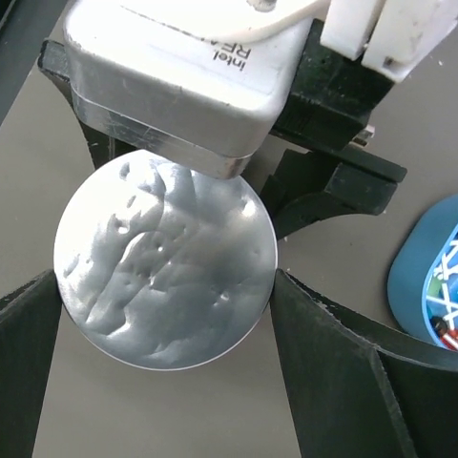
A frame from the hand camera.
How far away from the viewer does the dented silver lid at pixel (162, 272) sit? Roughly is fine. Don't use digits.
one hundred forty millimetres
